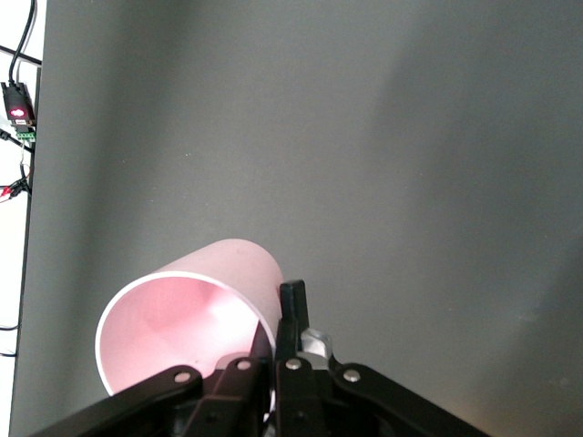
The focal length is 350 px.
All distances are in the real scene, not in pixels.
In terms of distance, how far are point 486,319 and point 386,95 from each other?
0.392 m

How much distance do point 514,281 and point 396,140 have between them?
0.956 ft

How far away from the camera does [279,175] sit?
1.742 ft

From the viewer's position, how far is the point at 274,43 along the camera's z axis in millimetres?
475

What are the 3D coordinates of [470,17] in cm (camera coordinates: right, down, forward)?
(22.4, -25.6, 44.2)

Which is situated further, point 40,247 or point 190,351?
point 40,247

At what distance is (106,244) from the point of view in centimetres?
60.1

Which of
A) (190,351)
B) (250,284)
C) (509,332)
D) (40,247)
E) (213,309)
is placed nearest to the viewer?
(250,284)

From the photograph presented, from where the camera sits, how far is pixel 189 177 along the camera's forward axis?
0.547 m

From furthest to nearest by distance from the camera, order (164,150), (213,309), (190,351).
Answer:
(164,150)
(213,309)
(190,351)

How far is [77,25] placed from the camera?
492mm

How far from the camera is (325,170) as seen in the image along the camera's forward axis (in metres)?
0.523

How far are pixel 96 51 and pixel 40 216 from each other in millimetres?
295

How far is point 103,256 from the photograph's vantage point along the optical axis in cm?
60.9

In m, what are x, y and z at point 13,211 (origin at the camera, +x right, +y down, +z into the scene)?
(-0.484, -0.014, 0.602)

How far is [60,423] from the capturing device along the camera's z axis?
0.305ft

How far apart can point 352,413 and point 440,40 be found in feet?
1.593

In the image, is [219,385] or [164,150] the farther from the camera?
[164,150]

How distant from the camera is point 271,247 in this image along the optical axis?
0.570 m

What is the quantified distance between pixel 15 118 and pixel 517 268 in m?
0.810

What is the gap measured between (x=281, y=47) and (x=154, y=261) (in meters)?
0.398

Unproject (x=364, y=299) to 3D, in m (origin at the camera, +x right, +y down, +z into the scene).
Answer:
(0.117, 0.132, 0.582)

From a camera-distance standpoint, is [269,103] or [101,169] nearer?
[269,103]
